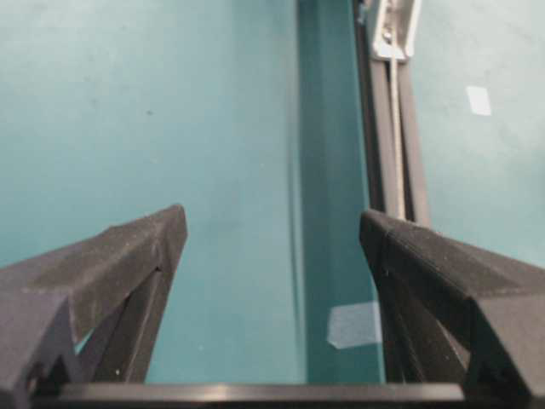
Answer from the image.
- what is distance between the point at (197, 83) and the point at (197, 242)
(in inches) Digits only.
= 3.4
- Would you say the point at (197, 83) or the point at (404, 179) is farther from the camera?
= point at (197, 83)
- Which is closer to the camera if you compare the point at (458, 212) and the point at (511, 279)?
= point at (511, 279)
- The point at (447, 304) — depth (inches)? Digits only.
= 4.3
